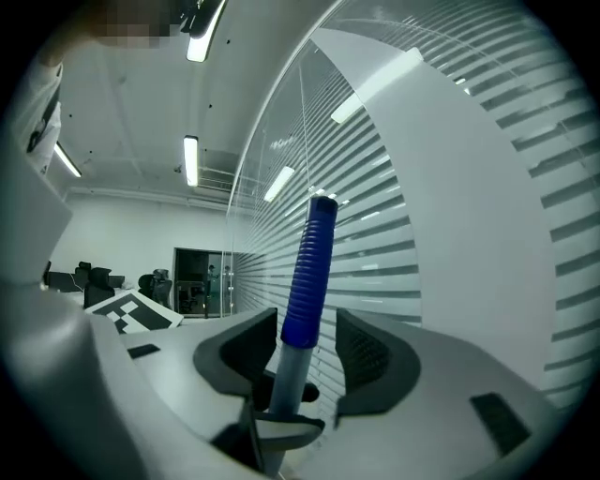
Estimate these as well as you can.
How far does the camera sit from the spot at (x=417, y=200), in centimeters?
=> 10.4
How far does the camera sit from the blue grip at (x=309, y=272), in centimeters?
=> 12.1
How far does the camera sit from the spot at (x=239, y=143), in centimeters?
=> 259.8
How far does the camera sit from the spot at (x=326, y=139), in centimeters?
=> 24.9
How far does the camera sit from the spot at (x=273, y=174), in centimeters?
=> 51.6
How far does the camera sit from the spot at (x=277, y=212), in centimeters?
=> 44.8
